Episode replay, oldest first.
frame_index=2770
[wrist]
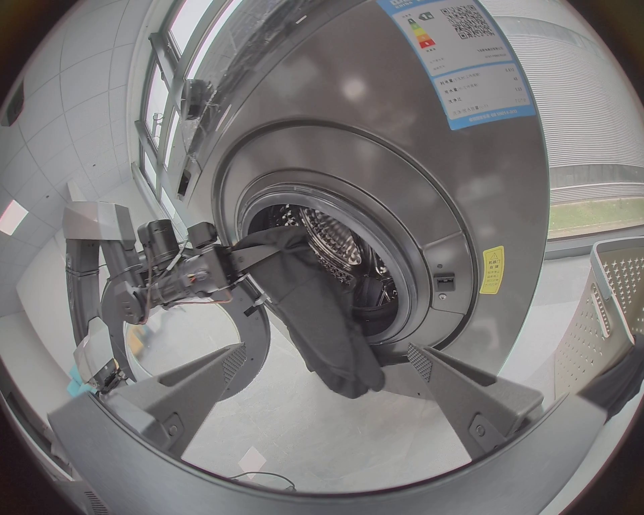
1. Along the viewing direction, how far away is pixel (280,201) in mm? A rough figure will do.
203
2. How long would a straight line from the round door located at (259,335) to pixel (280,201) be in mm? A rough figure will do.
360
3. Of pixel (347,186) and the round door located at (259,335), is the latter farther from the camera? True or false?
true
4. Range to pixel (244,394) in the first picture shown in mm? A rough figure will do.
643
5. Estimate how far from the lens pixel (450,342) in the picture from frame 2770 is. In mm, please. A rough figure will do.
194
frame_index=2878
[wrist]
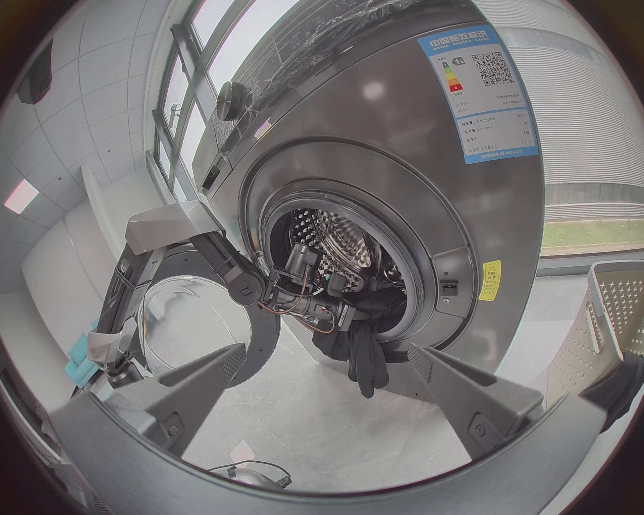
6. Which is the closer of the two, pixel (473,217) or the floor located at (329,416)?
pixel (473,217)
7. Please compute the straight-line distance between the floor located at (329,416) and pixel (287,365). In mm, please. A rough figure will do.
320
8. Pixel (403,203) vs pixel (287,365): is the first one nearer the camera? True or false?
true
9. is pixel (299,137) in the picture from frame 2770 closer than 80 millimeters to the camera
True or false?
false
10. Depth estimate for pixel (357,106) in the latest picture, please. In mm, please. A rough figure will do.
124
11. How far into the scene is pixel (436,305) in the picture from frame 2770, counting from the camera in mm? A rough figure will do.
182
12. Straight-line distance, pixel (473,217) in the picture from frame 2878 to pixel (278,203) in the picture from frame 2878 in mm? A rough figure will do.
251
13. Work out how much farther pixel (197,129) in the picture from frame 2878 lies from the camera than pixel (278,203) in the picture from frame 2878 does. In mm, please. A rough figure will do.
1051
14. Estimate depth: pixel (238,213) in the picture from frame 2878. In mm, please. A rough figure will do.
343
